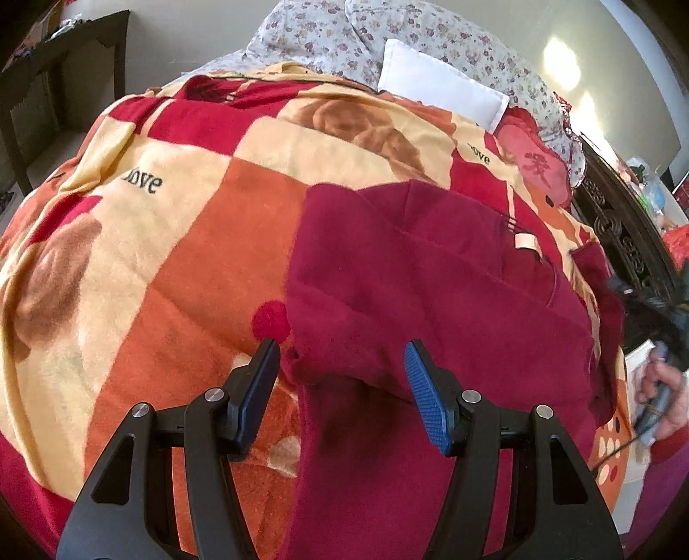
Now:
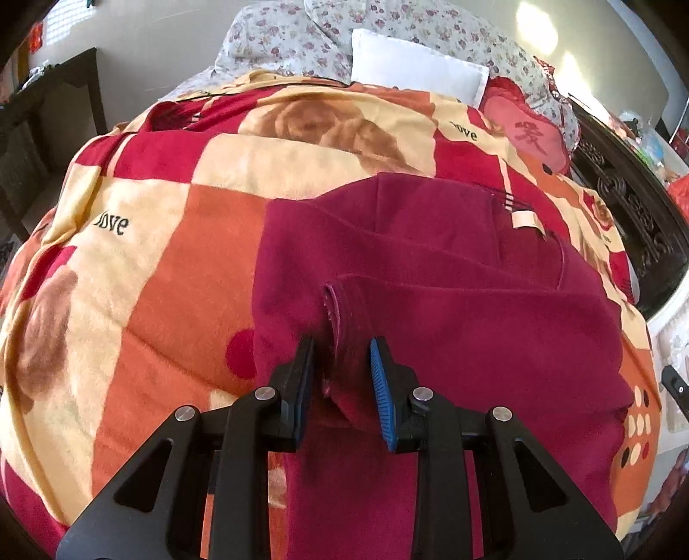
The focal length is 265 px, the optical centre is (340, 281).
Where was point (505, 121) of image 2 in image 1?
[516, 150]
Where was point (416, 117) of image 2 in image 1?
[439, 134]
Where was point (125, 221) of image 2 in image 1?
[158, 180]
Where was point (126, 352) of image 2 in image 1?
[147, 308]
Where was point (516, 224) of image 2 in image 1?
[518, 245]
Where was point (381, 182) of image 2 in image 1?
[412, 187]
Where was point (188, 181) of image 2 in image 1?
[230, 154]
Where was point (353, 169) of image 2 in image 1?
[385, 172]
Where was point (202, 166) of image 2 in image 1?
[245, 142]
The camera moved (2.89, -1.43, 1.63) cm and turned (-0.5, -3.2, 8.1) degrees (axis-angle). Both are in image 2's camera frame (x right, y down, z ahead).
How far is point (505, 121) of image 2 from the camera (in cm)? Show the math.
Match in image 1: (516, 150)
Lens distortion: too large to triangulate
Estimated depth ≈ 57.3 cm
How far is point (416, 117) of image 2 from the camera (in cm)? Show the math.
Match in image 1: (439, 134)
Lens distortion: too large to triangulate
Estimated depth ≈ 32.2 cm
